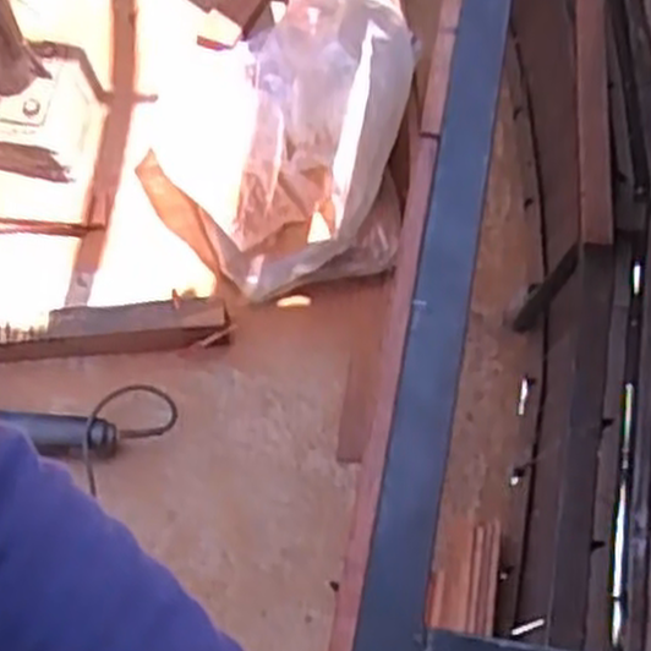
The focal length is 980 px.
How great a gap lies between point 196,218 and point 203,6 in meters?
0.442

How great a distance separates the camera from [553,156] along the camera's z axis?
1.477 m

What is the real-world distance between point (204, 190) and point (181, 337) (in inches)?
9.02

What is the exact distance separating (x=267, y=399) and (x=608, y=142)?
548 mm

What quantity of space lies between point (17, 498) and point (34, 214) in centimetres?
117.9

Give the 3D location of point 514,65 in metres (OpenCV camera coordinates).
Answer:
(0.296, -0.405, 1.593)

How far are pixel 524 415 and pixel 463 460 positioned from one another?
123mm

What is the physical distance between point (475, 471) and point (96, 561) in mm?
1007

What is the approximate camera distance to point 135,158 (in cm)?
152.7

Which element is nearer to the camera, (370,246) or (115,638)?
(115,638)

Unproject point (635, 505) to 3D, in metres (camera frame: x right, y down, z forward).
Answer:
(0.318, 0.187, 1.004)

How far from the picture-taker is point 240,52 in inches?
62.22

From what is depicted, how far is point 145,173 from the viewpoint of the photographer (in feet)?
4.891

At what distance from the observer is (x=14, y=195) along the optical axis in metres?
1.451

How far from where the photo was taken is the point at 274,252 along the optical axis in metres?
1.376

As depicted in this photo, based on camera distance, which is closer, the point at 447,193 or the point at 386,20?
the point at 447,193

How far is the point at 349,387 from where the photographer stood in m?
1.328

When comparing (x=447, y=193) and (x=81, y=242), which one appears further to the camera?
(x=81, y=242)

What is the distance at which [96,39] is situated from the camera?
1.685 m

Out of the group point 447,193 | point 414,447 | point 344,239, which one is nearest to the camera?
point 414,447

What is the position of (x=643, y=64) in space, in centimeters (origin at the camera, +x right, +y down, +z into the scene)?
(41.2, -33.6, 132.2)

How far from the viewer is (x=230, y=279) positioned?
4.605ft

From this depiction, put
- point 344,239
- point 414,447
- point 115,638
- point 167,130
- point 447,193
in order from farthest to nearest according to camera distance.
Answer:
point 167,130 → point 344,239 → point 447,193 → point 414,447 → point 115,638
